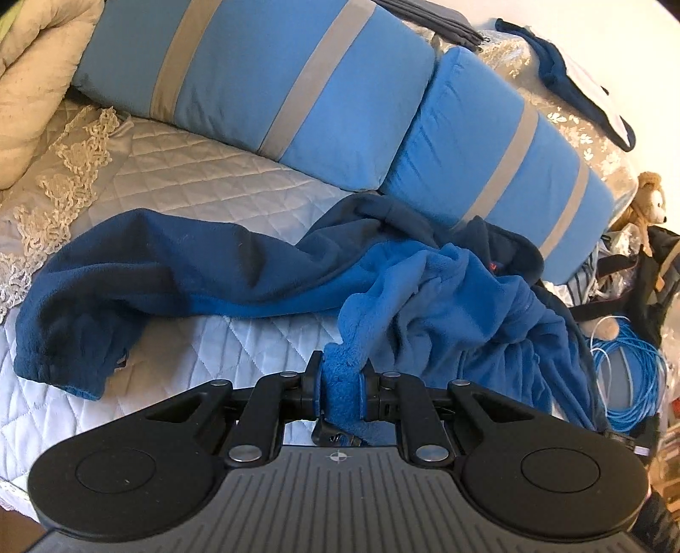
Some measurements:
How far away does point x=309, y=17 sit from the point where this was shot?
34.5 cm
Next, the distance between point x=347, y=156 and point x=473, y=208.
27.1 cm
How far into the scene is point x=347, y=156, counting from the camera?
49.4 cm
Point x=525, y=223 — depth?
58.7 cm
